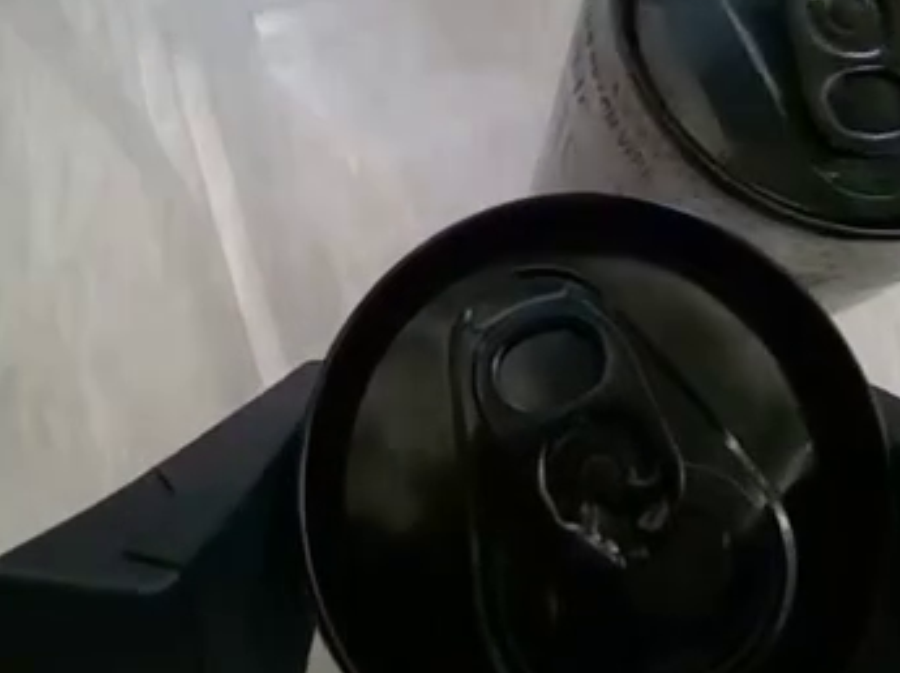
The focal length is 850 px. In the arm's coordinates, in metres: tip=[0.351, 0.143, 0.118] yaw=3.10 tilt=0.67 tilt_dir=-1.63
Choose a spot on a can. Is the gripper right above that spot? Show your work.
Can: pixel (590, 457)
Where the gripper would land: (569, 399)
Offset right in the image ≈ -0.002 m
Offset up in the image ≈ -0.009 m
Image right, in the arm's axes = (cos(yaw), sin(yaw)) = (cos(3.10), sin(3.10)) = (-0.999, 0.042)
Image up, in the arm's axes = (-sin(yaw), cos(yaw)) = (-0.042, -0.999)
Move = offset right × image right + offset up × image up = -0.002 × (-0.999, 0.042) + (-0.009) × (-0.042, -0.999) = (0.002, 0.009) m
Goal = tip + move = (0.351, 0.143) + (0.002, 0.009) = (0.353, 0.152) m
Length of the move = √(0.002² + 0.009²) = 0.009 m
Lined up (within 0.02 m)? 0.009 < 0.02, so yes
